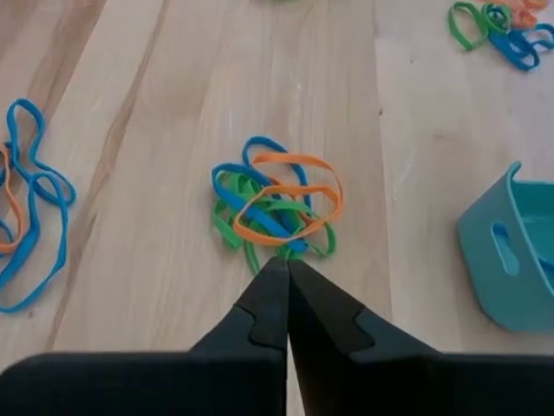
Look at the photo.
<question>Estimate the true distance between the spot at pixel column 89, row 127 and the spot at pixel column 120, row 64. (Unit: cm) Answer in a sentence.</question>
<answer>The distance is about 6.2 centimetres.</answer>
<question>How distant is the spot at pixel column 276, row 314 from the spot at pixel column 122, row 105 (cm)? Tell me briefly.</question>
<answer>Estimated: 22.9 centimetres.</answer>
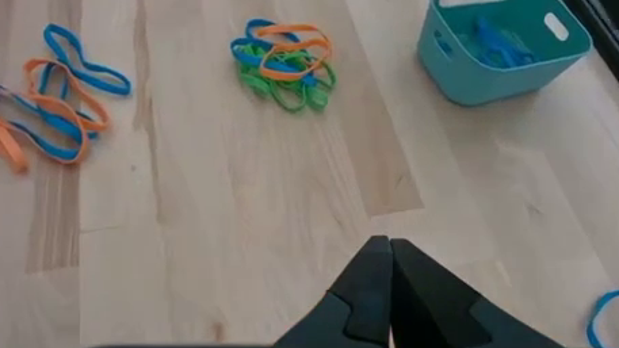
<question>Estimate the true distance between the spot at pixel column 405, row 150 and the spot at pixel column 595, row 29. (Unit: cm) Answer in a sentence.</question>
<answer>The distance is about 32.7 centimetres.</answer>
<question>How distant is the spot at pixel column 463, row 329 from the spot at pixel column 409, row 301 (cm)? Tell me briefly.</question>
<answer>Estimated: 1.9 centimetres.</answer>
